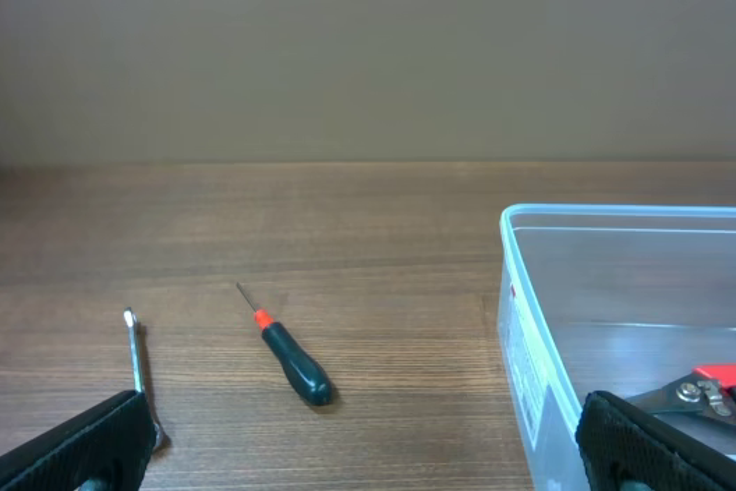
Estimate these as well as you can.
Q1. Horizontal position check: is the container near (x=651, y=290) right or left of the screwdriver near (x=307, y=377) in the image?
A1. right

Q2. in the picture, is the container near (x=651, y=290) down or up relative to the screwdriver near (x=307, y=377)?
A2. up

